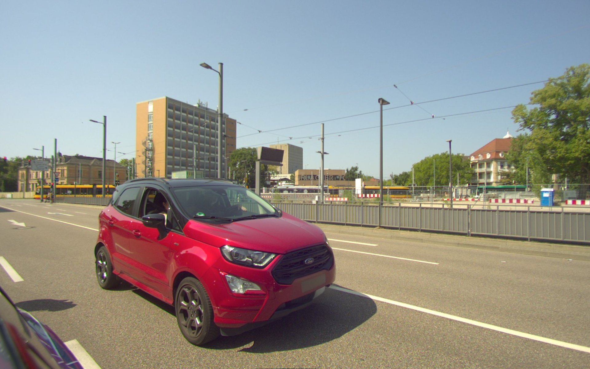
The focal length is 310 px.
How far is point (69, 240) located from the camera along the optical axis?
9424 mm

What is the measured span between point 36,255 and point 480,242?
37.2 feet

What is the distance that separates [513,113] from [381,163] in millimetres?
53502

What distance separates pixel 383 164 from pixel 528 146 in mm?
49841

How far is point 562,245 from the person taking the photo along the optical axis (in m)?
7.66

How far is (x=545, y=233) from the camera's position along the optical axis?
7972 mm

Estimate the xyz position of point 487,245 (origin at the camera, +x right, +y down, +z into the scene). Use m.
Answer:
(5.34, 1.64, 8.32)

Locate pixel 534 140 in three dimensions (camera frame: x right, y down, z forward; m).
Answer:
(37.08, -6.30, 46.60)

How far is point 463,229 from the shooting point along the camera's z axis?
9242 mm

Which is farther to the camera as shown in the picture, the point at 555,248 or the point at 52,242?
the point at 52,242

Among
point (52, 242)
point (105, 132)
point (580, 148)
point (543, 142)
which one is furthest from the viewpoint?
point (543, 142)

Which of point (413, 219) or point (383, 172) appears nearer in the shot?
point (413, 219)

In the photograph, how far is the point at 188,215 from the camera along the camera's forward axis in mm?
4929

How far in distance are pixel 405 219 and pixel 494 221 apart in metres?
2.55

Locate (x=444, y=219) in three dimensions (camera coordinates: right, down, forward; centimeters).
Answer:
(483, 110, 961)

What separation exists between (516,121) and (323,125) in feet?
139

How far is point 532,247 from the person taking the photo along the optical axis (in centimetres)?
799

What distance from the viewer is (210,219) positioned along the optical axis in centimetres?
455

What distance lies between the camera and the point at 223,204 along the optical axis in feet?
16.4

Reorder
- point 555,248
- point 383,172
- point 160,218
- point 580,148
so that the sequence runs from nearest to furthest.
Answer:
point 160,218
point 555,248
point 383,172
point 580,148

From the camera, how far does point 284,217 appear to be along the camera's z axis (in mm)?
3992

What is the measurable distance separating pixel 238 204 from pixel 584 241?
8594mm
